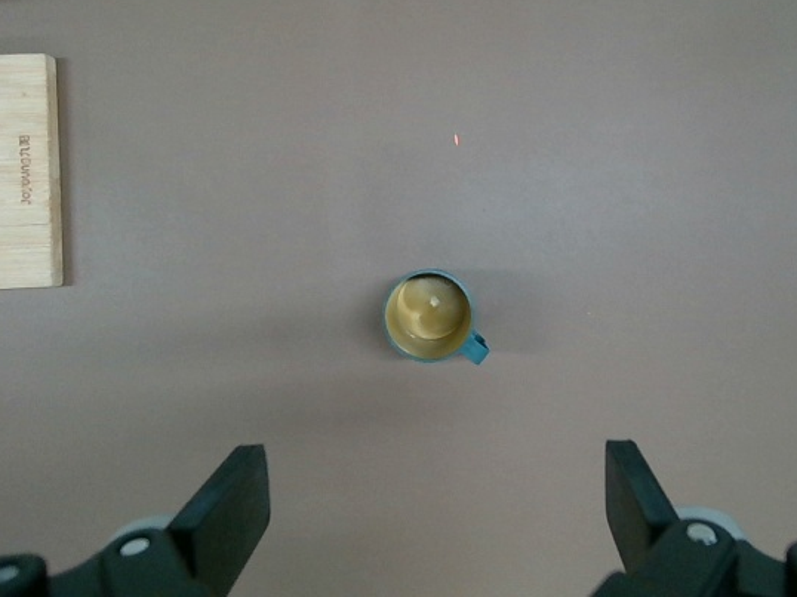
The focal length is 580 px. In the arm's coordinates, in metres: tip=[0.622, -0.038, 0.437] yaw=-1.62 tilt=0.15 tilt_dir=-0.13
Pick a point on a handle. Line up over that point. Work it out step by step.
Handle: pixel (476, 348)
Going straight down, the gripper lands at: (456, 314)
Gap right in the picture ≈ 0.018 m
Gap up in the picture ≈ -0.025 m
Picture right, in the arm's axes = (cos(yaw), sin(yaw)) = (cos(-1.62), sin(-1.62)) = (-0.049, -0.999)
Picture up, in the arm's axes = (-sin(yaw), cos(yaw)) = (0.999, -0.049)
Move = gap right · picture right + gap up · picture up = 0.018 · (-0.049, -0.999) + (-0.025) · (0.999, -0.049) = (-0.026, -0.017) m
Target = tip + move = (0.622, -0.038) + (-0.026, -0.017) = (0.596, -0.055) m
Distance to move = √((-0.026)² + (-0.017)²) = 0.031 m
Lined up to begin with (within 0.02 m)? 0.031 ≥ 0.02, so no
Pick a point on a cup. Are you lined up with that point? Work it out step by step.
Cup: pixel (430, 307)
Going straight down, the gripper lands at: (456, 314)
Gap right in the picture ≈ -0.027 m
Gap up in the picture ≈ 0.008 m
Picture right, in the arm's axes = (cos(yaw), sin(yaw)) = (cos(-1.62), sin(-1.62)) = (-0.049, -0.999)
Picture up, in the arm's axes = (-sin(yaw), cos(yaw)) = (0.999, -0.049)
Move = gap right · picture right + gap up · picture up = -0.027 · (-0.049, -0.999) + 0.008 · (0.999, -0.049) = (0.009, 0.027) m
Target = tip + move = (0.622, -0.038) + (0.009, 0.027) = (0.631, -0.011) m
Distance to move = √(0.009² + 0.027²) = 0.028 m
Lined up (within 0.02 m)? 0.028 ≥ 0.02, so no
